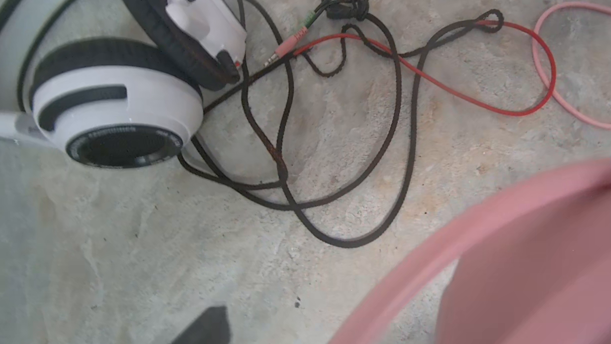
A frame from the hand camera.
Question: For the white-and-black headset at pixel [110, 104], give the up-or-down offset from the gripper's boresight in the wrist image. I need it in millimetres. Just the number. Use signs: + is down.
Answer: -11

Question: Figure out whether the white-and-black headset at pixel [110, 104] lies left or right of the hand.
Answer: left

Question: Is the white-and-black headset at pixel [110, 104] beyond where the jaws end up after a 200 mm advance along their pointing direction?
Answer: no

